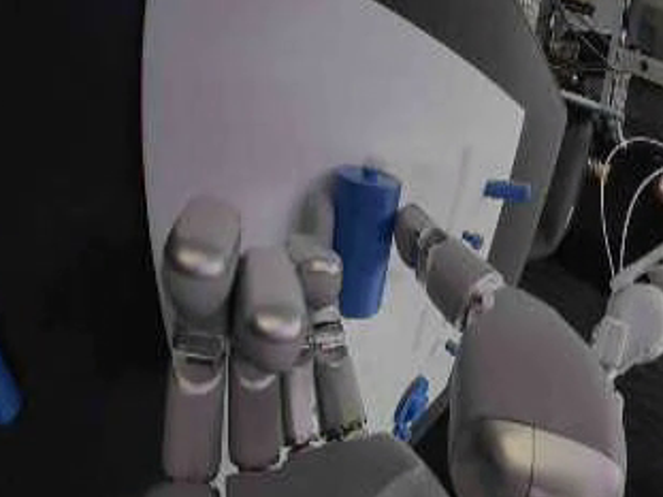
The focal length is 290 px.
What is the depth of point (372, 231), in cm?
14.1
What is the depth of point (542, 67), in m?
0.327
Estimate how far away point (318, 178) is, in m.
0.136
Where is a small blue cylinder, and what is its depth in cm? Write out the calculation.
Pixel: (367, 239)
Opposite edges: (333, 243), (391, 243)
Apparent size = 391 - 333 = 58 px
Real size ≈ 3.0 cm
Distance from the camera = focal length × real size / apparent size = 290 × 3.0 / 58 = 15.0 cm
